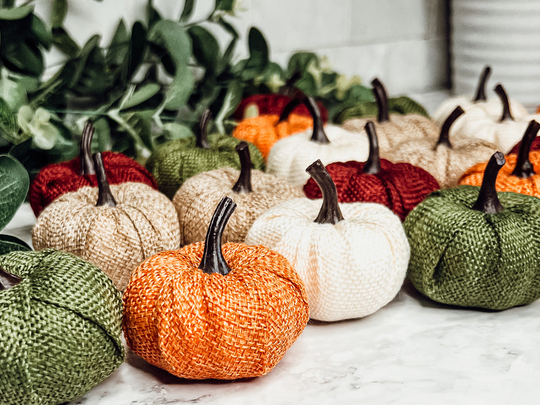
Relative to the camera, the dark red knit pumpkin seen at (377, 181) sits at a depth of 0.56 metres.
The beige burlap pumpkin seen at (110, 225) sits 0.52 metres from the camera.
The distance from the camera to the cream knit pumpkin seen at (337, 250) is 0.49 metres.
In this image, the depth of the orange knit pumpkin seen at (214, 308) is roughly 0.45 metres.
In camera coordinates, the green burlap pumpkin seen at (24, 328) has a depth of 0.42 metres.
